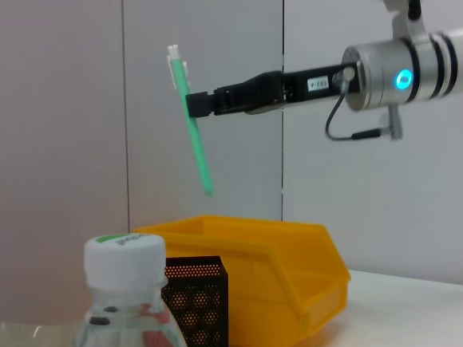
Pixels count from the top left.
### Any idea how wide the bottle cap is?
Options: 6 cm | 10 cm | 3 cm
3 cm

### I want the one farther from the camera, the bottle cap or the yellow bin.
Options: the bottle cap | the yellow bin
the yellow bin

